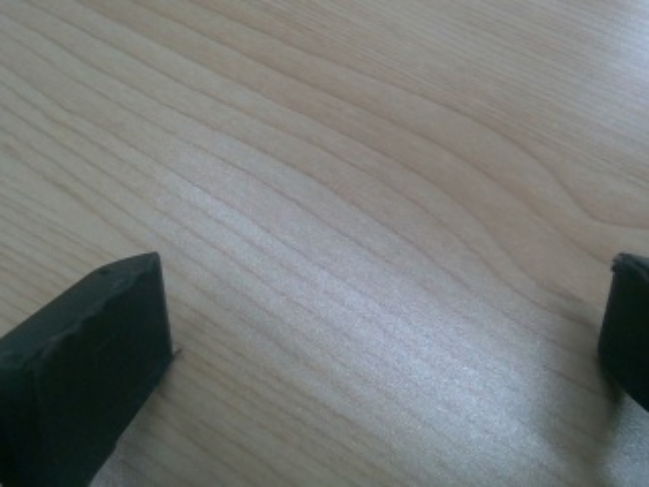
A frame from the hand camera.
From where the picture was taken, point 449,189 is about 11.3 centimeters away.
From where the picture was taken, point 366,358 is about 9.5 centimeters away.
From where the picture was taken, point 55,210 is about 11.6 centimeters away.
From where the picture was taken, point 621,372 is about 7.9 centimeters away.
